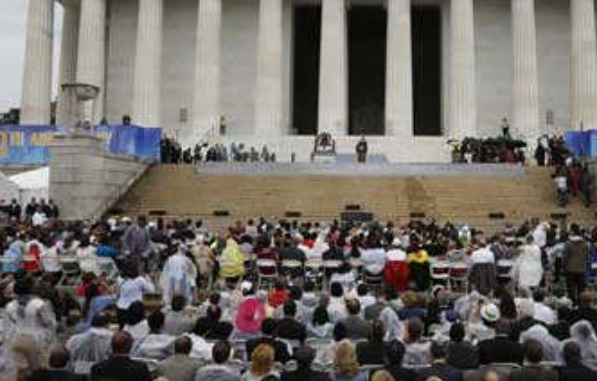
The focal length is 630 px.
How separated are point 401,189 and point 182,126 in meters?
23.0

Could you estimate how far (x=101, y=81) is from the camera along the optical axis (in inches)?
1811

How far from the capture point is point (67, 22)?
4879cm

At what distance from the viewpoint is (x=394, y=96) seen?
4076 cm

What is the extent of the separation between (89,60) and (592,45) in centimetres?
3418

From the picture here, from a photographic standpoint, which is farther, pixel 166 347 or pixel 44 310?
pixel 44 310

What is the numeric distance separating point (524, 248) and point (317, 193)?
1358cm

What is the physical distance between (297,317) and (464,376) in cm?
396

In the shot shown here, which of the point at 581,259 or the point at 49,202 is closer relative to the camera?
the point at 581,259

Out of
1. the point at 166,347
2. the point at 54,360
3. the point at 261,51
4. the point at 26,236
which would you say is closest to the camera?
the point at 54,360

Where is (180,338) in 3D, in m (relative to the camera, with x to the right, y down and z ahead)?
(-1.31, 1.68, 7.32)

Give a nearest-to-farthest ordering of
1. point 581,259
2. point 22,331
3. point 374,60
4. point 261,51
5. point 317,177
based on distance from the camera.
point 22,331
point 581,259
point 317,177
point 261,51
point 374,60

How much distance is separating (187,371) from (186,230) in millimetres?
11528

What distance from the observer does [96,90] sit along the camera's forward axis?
2679 cm

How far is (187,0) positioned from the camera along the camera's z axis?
47.1 m

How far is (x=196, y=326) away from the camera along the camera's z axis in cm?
875

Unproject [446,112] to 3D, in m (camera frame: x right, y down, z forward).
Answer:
(10.33, -5.45, 42.58)

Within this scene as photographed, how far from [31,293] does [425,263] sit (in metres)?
8.26

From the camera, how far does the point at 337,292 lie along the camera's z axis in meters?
11.4

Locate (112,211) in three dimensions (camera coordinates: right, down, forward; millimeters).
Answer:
(-7367, 822, 26176)

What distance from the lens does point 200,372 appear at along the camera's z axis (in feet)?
22.3

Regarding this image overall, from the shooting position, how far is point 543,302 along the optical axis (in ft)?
33.4
